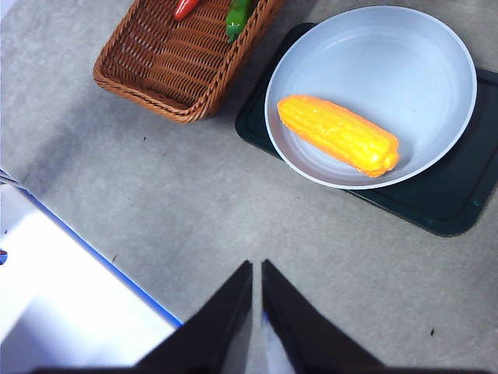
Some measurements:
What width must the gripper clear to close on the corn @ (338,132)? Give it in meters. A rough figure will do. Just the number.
0.04
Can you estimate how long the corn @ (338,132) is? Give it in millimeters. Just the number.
131
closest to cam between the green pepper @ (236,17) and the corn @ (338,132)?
corn
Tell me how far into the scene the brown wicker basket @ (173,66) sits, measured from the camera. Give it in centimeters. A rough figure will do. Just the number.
47
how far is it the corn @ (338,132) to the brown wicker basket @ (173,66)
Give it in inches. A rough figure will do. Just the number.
10
